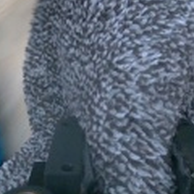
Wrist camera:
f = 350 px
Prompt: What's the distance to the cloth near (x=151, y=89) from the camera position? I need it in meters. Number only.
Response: 0.087

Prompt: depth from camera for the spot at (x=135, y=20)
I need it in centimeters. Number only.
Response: 9.3

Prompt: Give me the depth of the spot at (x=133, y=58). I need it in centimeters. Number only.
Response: 9.0

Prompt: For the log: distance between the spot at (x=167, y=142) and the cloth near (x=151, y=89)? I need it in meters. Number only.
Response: 0.014

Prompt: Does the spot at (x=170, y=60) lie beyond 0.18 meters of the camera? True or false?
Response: False

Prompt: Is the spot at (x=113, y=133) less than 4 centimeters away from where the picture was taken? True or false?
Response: False

